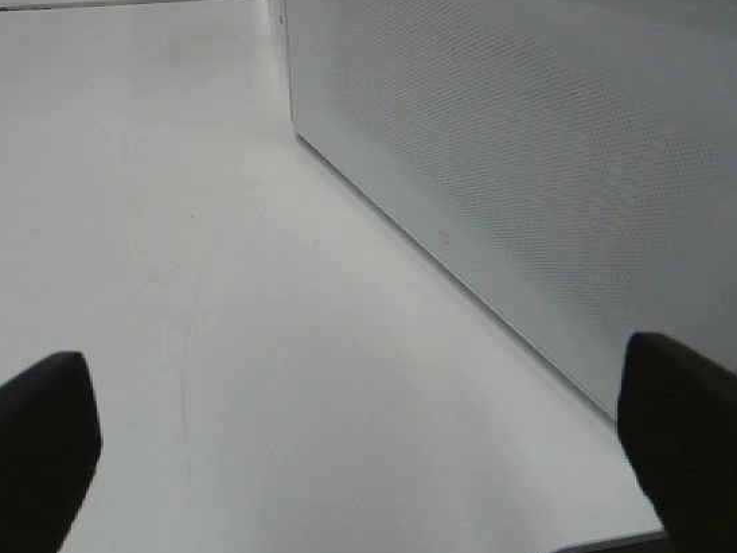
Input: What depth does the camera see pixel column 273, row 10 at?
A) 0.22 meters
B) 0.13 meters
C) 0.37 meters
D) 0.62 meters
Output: D
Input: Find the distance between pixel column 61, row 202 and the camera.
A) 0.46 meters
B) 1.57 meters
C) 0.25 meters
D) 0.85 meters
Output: A
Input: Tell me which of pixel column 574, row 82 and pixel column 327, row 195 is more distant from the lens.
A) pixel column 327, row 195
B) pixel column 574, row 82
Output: A
